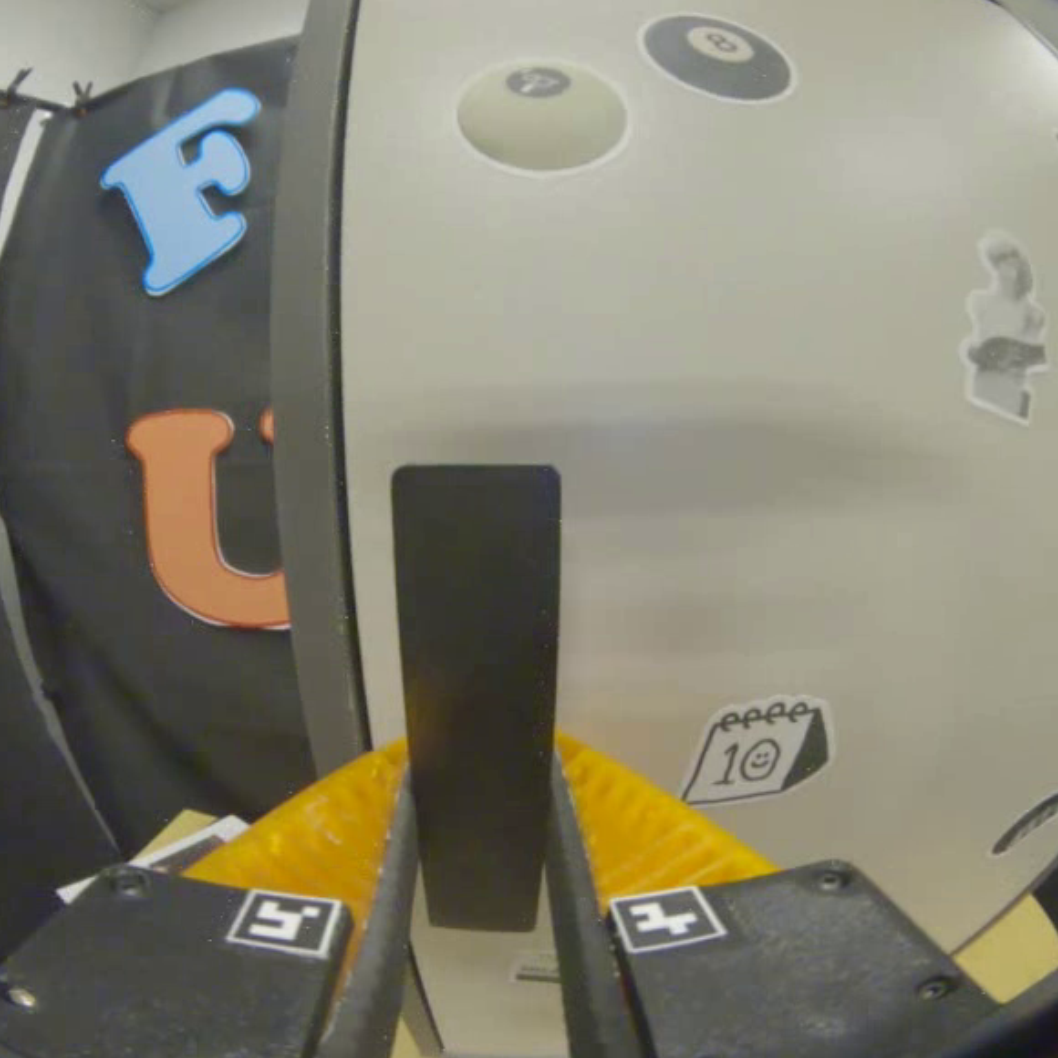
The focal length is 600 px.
### Edge to edge, how wide is the dark vertical handle at <473, 509>? Round it.
roughly 3 centimetres

### What's the depth to the dark vertical handle at <473, 509>? Round it.
roughly 11 centimetres

